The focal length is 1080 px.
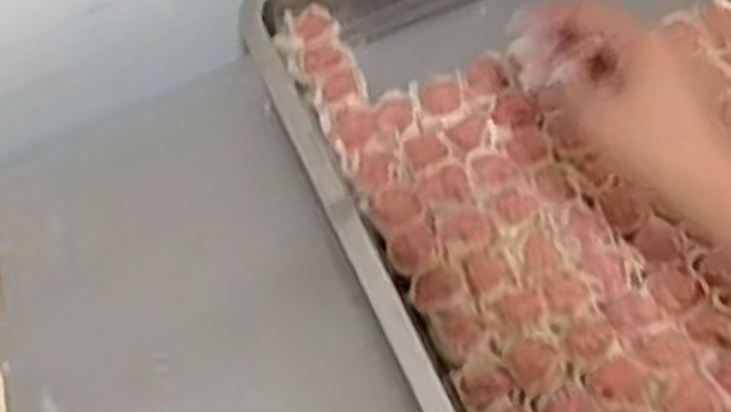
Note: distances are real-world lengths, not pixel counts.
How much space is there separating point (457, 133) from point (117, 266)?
219 millimetres

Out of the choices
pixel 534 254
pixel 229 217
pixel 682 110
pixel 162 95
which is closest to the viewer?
pixel 682 110

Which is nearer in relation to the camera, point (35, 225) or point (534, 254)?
point (534, 254)

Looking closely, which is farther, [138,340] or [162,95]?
[162,95]

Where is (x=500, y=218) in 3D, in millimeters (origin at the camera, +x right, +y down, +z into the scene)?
(77, 7, 614)

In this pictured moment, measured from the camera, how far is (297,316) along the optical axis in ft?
2.060

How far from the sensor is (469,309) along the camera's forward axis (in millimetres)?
587

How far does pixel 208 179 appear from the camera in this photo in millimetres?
676

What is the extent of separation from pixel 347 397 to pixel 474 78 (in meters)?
0.208

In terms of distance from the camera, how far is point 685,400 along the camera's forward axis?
55.0 cm

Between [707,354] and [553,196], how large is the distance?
121mm

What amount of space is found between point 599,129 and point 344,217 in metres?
0.181

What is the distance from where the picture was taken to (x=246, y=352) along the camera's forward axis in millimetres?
619

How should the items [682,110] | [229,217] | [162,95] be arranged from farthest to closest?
[162,95]
[229,217]
[682,110]

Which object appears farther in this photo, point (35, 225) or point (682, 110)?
point (35, 225)

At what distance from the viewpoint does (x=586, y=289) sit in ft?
1.922

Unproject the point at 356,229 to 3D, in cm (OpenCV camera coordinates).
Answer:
(-0.5, 1.3, 60.1)

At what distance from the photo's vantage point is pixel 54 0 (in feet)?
2.288

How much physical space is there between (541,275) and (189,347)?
0.203 meters

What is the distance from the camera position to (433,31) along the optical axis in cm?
73.2

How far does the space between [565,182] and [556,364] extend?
109 mm

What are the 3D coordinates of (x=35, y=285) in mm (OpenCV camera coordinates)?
(-197, 47, 654)

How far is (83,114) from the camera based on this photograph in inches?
28.65
